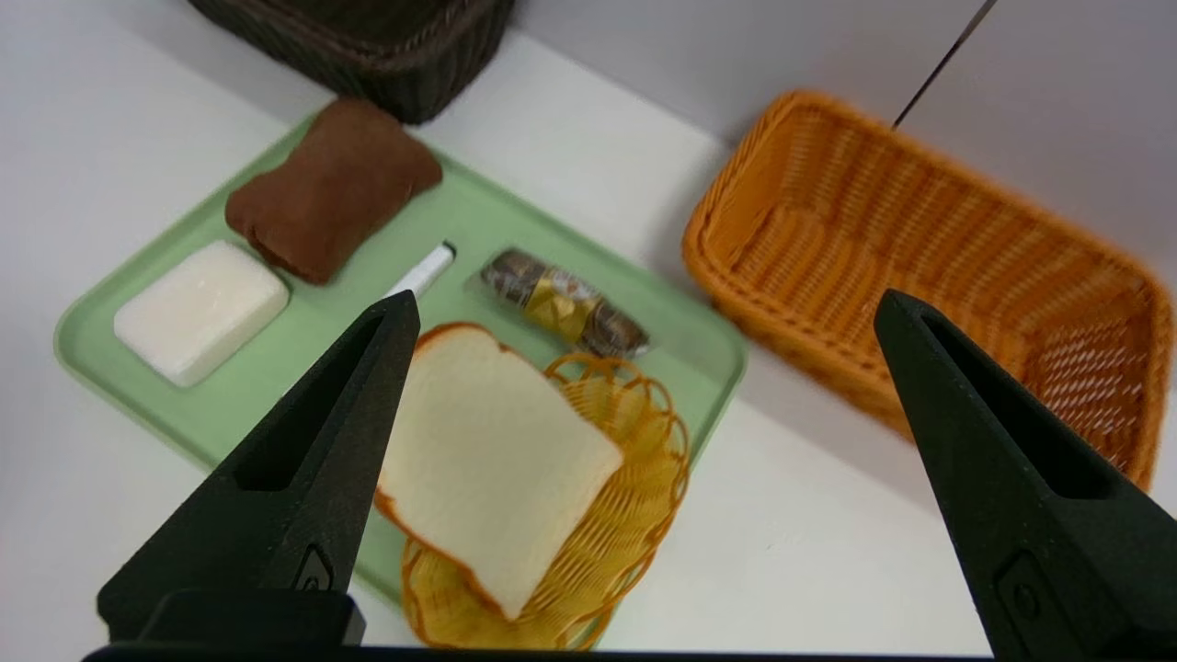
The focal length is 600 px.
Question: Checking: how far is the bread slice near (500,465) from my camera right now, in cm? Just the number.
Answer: 30.0

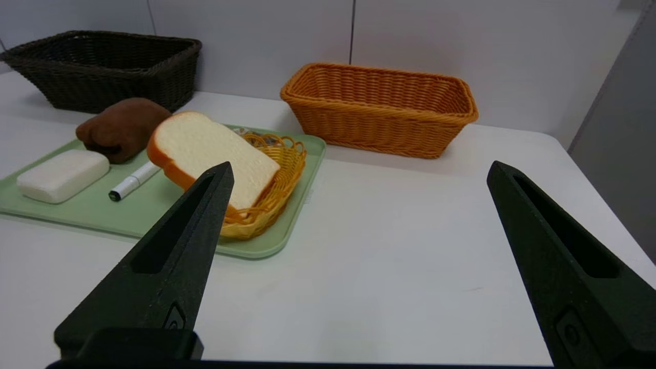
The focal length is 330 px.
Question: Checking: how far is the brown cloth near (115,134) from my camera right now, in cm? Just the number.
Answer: 44.3

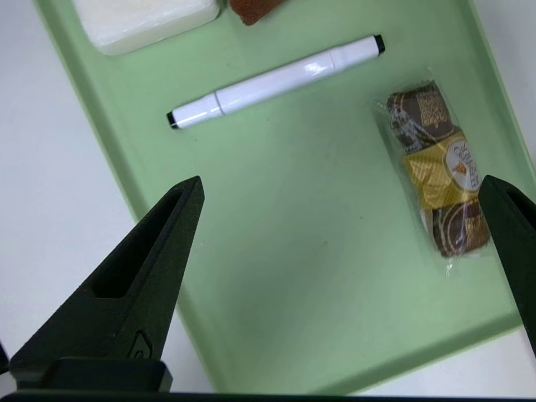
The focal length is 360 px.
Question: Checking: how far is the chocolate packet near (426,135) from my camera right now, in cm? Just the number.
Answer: 22.4

